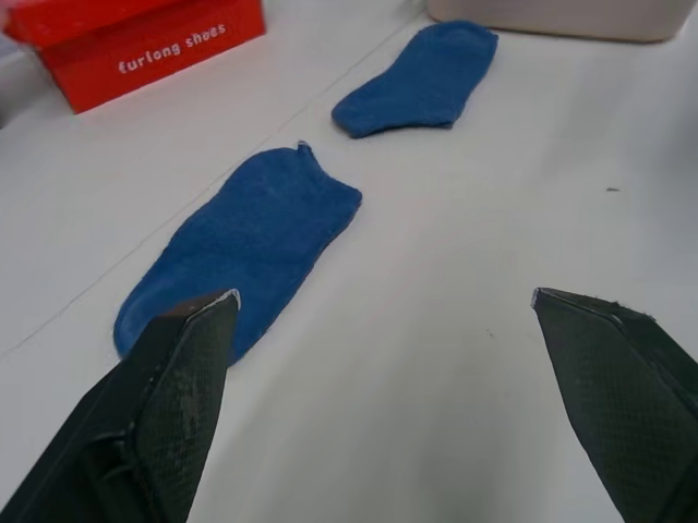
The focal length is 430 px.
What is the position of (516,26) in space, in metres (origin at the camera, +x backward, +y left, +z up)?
(-0.378, -0.149, 0.209)

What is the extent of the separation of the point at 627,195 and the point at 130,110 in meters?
0.427

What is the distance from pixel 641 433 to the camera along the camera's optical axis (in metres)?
0.066

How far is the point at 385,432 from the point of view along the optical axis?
0.177 metres

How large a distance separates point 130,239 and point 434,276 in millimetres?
205

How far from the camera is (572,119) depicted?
0.311m

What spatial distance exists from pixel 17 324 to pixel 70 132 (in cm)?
23.5

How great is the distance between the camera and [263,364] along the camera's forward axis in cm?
21.0

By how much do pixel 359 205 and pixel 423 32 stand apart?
22.3 cm

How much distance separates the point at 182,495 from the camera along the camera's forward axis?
67mm

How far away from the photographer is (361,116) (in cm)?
32.3

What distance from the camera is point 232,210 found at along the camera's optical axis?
0.260m

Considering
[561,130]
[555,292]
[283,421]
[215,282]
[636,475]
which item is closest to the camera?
[636,475]

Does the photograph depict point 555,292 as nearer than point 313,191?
Yes

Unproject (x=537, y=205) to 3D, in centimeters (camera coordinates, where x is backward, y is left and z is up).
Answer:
(-25.4, -11.2, 3.3)

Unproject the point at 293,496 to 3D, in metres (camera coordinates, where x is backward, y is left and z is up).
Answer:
(-0.164, 0.021, -0.091)

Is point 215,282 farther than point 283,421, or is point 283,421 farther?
point 215,282

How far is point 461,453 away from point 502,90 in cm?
29.7

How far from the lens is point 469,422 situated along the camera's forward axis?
0.554ft

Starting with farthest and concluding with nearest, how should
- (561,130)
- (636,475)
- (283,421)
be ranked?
(561,130) > (283,421) > (636,475)

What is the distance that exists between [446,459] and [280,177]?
189 millimetres

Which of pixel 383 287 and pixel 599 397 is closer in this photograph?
pixel 599 397

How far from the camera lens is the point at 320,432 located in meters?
0.181
